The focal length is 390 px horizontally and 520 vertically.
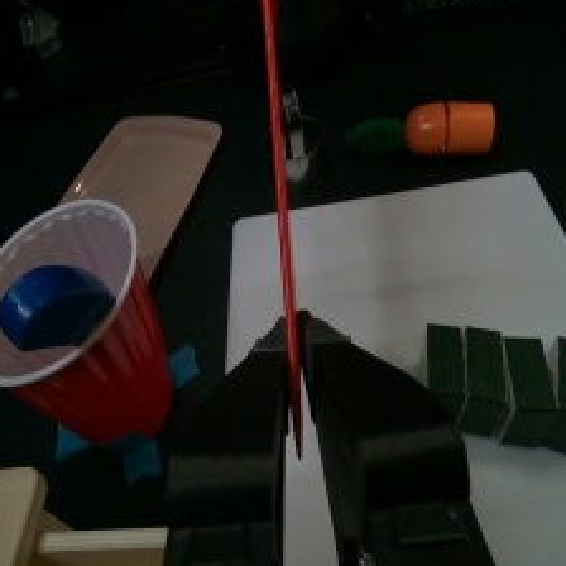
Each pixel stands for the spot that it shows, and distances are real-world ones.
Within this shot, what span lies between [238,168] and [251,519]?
371mm

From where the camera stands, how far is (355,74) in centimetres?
47.7

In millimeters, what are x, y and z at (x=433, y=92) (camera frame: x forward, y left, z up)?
(436, -171, 163)

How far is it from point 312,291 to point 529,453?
172mm

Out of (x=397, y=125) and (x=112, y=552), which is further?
(x=397, y=125)

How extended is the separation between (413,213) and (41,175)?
453 millimetres

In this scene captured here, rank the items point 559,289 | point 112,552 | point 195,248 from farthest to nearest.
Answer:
1. point 195,248
2. point 559,289
3. point 112,552

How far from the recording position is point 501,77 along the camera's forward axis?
0.430m

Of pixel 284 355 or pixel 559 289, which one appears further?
pixel 559 289

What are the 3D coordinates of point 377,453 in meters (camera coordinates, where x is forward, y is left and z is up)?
(0.073, -0.018, -0.024)

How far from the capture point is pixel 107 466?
0.283m

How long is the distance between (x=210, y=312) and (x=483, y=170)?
0.273m

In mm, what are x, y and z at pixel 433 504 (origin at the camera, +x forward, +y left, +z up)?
(74, -29, -32)

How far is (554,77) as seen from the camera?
1.361 feet

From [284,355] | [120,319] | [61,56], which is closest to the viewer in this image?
[284,355]

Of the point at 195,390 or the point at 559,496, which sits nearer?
the point at 559,496

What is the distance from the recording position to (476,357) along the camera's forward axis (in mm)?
235

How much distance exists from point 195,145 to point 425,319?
30.0 centimetres

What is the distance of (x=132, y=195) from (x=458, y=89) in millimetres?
374

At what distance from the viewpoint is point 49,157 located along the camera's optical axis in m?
0.510

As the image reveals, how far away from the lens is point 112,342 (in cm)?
22.0

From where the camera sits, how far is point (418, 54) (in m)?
0.475

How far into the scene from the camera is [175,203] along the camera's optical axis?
409 mm
